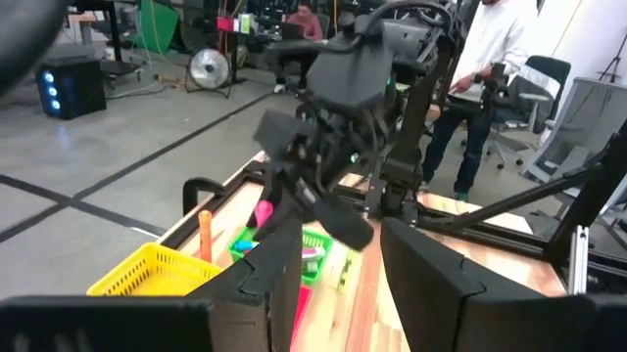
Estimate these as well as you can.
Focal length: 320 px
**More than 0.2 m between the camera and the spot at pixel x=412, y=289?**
no

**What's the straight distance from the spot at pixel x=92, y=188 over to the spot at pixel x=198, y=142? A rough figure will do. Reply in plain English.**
It's about 1.0 m.

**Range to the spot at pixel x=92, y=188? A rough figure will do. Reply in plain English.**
Around 2.1 m.

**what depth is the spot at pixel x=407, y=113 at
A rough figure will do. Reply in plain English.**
0.6 m.

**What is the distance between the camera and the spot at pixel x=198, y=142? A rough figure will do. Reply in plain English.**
That's 2.9 m.

